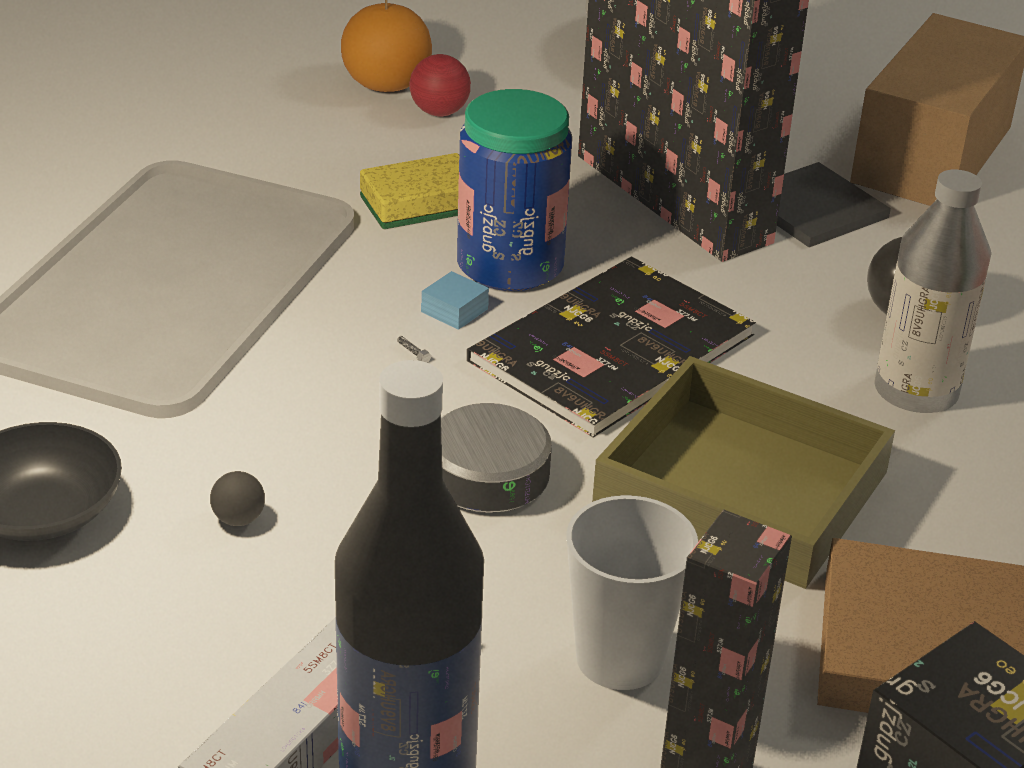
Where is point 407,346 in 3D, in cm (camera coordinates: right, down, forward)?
(-7.8, -2.8, 141.8)

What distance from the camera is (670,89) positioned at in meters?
1.523

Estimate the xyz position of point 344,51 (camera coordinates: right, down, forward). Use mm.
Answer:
(-153, -303, 1721)

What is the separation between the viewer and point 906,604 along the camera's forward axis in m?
1.176

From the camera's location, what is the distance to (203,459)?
1.310 m

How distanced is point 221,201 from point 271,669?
547 mm

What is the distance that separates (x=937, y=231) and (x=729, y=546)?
0.422 meters

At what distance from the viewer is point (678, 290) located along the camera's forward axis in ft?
4.859

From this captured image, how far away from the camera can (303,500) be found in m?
1.279

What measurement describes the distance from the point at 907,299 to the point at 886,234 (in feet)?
0.832

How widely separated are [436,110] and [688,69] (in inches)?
11.35

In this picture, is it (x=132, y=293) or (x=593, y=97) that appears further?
(x=593, y=97)

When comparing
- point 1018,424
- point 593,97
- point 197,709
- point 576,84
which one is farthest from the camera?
point 576,84

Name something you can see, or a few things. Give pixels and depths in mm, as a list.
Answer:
- block (454, 300): 1445 mm
- tile (824, 205): 1599 mm

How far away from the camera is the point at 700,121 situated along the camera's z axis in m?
1.503

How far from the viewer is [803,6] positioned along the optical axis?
1435 millimetres

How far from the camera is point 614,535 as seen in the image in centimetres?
115.2

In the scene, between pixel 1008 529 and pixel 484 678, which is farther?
pixel 1008 529
